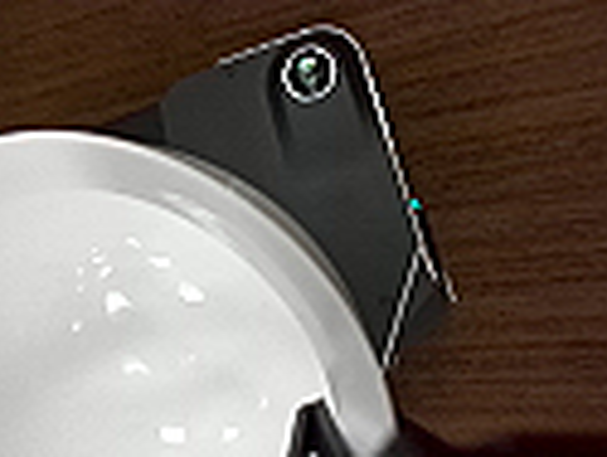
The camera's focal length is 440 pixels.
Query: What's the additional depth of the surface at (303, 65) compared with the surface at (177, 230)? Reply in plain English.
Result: The additional distance from the camera to the surface at (303, 65), beyond the surface at (177, 230), is 302mm.
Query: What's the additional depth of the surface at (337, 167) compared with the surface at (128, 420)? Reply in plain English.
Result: The additional distance from the camera to the surface at (337, 167), beyond the surface at (128, 420), is 281mm.
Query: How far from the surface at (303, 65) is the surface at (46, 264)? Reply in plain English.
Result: The estimated distance from the surface at (303, 65) to the surface at (46, 264) is 360mm.
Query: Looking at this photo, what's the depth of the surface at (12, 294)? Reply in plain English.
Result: From the lens, the surface at (12, 294) is about 155mm away.
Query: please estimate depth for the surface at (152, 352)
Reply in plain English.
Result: The range from the camera to the surface at (152, 352) is 157mm.
